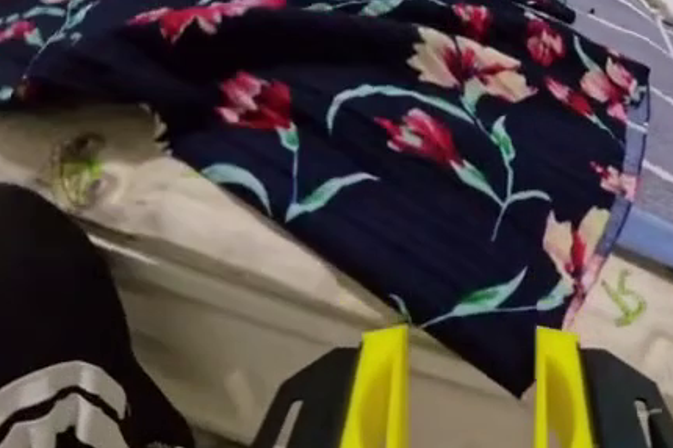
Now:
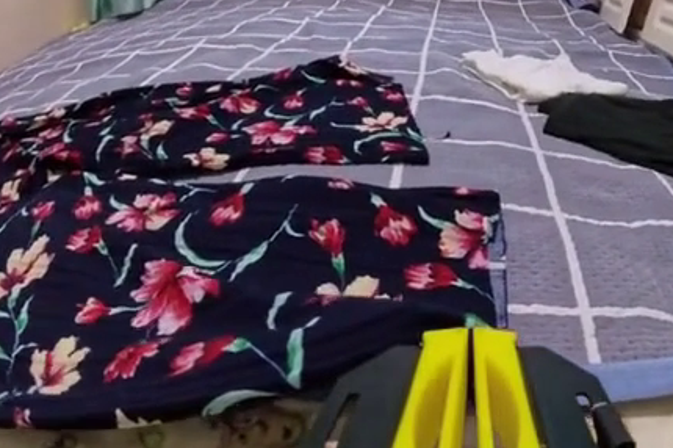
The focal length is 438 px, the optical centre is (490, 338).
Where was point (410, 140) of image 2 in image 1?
[556, 0]
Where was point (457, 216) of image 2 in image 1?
[608, 66]
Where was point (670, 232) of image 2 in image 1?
out of view
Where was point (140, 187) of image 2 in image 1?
out of view
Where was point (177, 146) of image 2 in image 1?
out of view
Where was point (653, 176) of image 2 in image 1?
out of view
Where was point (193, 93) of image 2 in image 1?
out of view
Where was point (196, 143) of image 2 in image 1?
out of view
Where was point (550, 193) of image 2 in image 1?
out of view
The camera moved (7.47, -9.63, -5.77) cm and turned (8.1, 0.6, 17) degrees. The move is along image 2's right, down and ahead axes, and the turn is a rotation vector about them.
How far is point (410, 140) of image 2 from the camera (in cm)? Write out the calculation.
In image 1: (556, 0)
Lens distortion: too large to triangulate
Estimated depth ~ 60.9 cm
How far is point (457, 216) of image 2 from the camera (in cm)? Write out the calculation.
In image 1: (608, 66)
Lens distortion: too large to triangulate
Estimated depth ~ 47.4 cm
